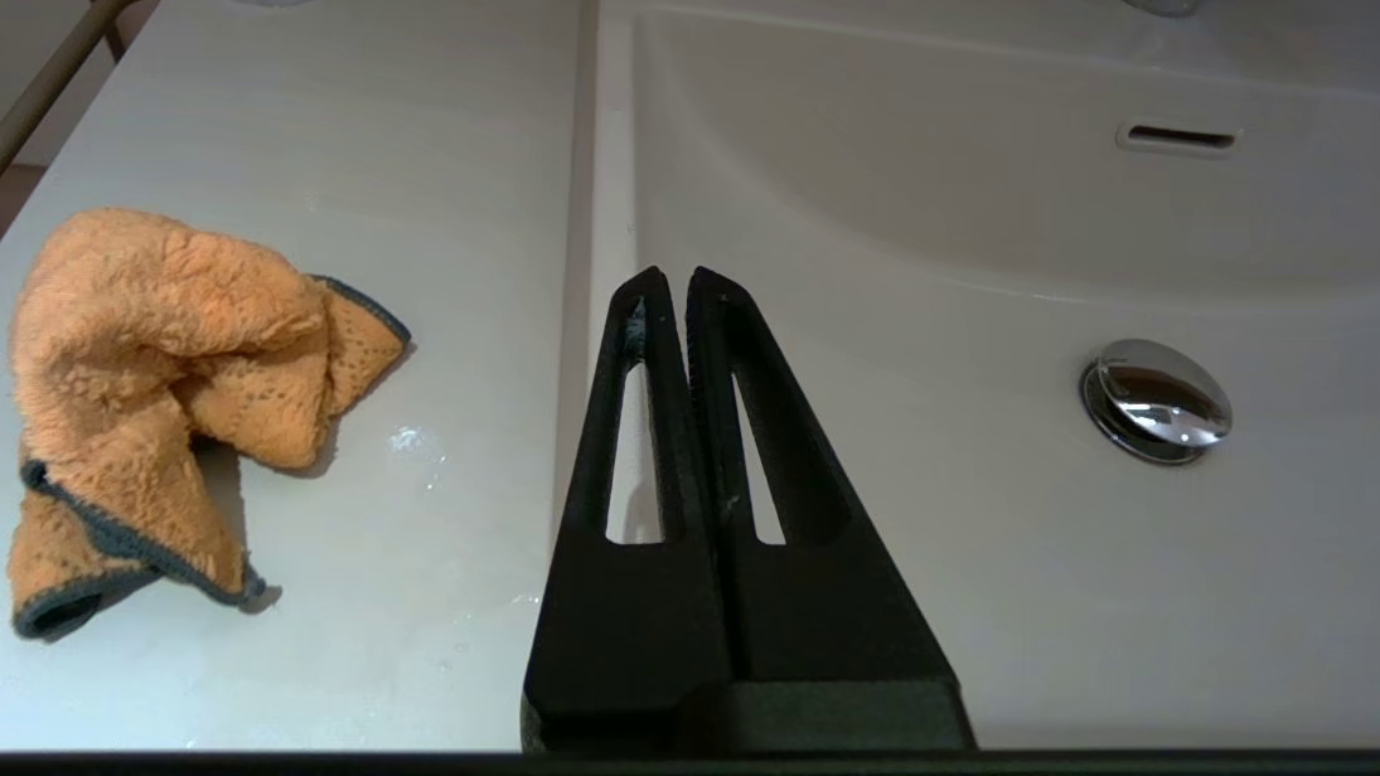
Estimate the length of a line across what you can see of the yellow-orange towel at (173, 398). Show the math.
Actual span ≈ 12.8 cm
Endpoints: (57, 636), (250, 244)
Apparent span = √((250 - 57)² + (636 - 244)²) = 437 px
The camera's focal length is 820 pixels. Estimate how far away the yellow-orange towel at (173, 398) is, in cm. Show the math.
Distance from the camera = focal length · actual span / apparent span = 820 · 12.8 / 437 = 24.0 cm
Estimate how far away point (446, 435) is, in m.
0.296
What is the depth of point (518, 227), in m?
0.362
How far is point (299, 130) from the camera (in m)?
0.384
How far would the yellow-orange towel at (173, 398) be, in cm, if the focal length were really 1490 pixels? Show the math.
Distance from the camera = focal length · actual span / apparent span = 1490 · 12.8 / 437 = 43.6 cm
